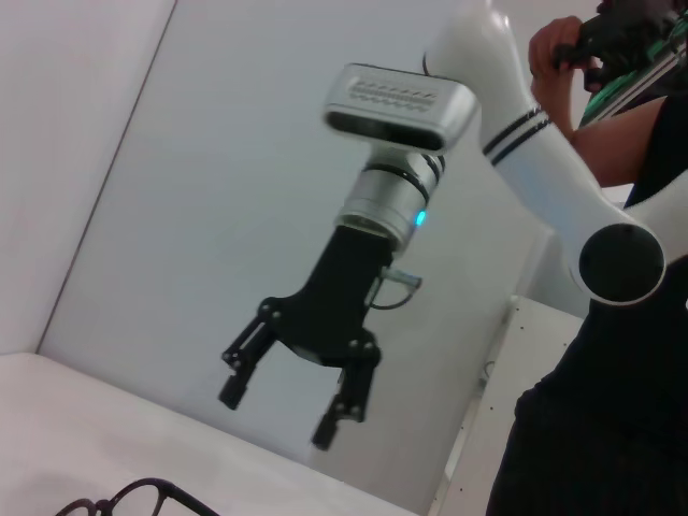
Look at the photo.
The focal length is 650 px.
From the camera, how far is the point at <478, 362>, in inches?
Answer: 77.1
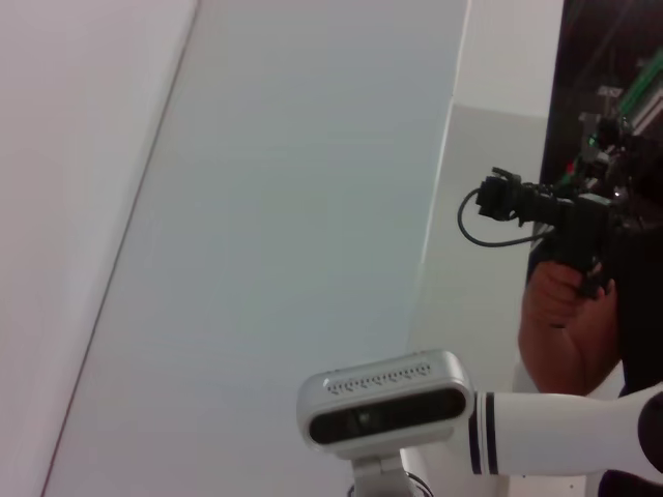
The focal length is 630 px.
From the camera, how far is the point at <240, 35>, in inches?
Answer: 35.5
